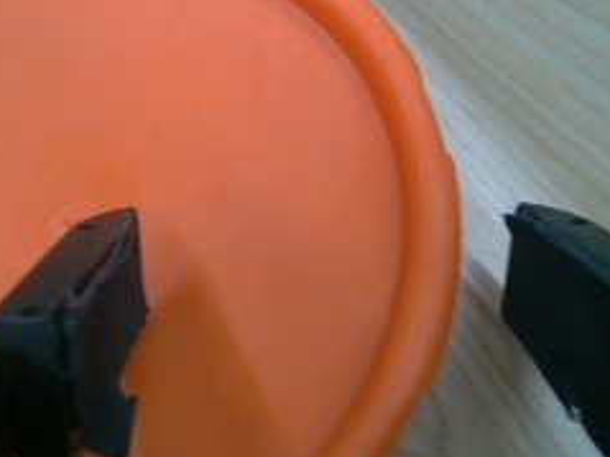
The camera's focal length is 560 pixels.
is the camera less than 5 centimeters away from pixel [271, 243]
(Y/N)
N
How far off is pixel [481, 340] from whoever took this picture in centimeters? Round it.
About 11 centimeters
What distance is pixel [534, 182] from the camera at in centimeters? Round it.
About 12 centimeters
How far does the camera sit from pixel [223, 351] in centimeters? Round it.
About 10 centimeters
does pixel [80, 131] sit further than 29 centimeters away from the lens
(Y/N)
N
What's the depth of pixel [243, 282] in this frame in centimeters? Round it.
About 11 centimeters
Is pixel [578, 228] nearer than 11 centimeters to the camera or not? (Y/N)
Y
